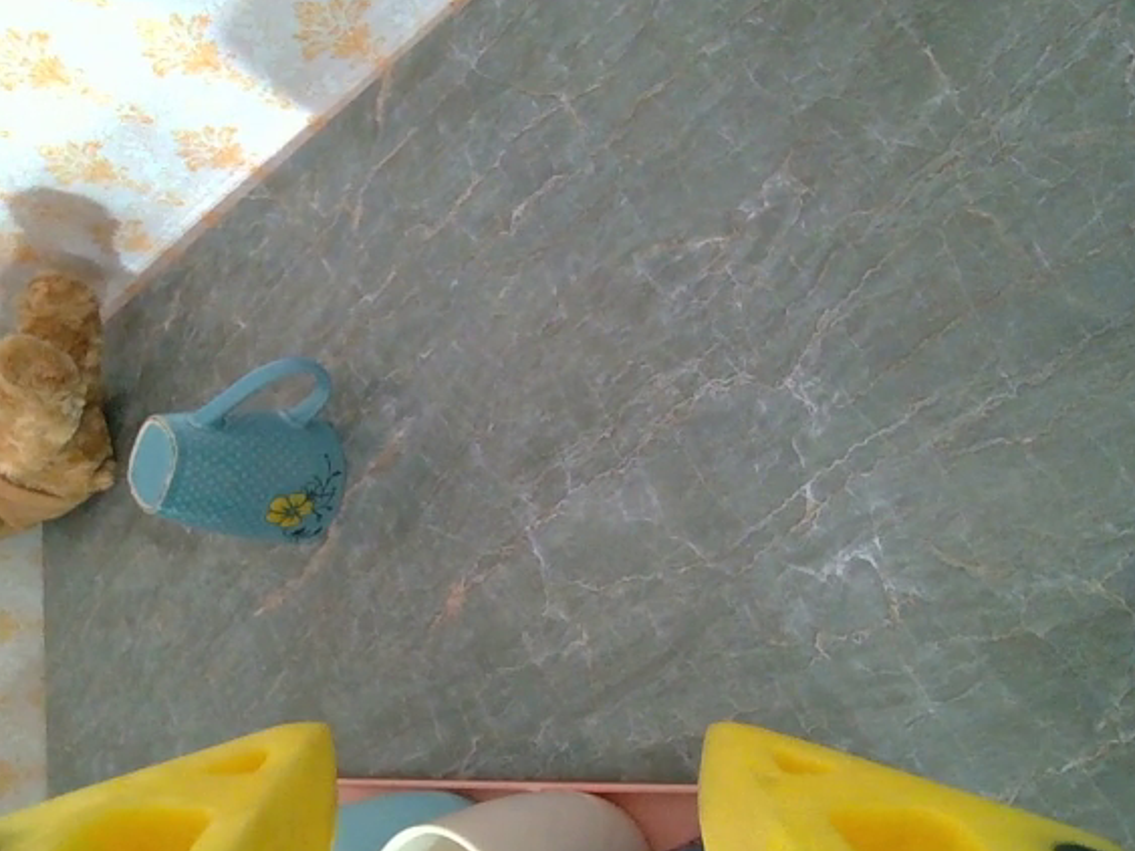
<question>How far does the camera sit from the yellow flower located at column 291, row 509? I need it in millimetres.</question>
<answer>467 mm</answer>
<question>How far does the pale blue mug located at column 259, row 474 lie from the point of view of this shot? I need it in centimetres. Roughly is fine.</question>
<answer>45 cm</answer>
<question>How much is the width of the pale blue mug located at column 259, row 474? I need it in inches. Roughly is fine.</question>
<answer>5 in</answer>
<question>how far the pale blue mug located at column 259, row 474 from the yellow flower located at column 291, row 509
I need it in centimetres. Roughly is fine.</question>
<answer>3 cm</answer>
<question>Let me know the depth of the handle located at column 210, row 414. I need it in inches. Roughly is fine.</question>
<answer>17 in</answer>
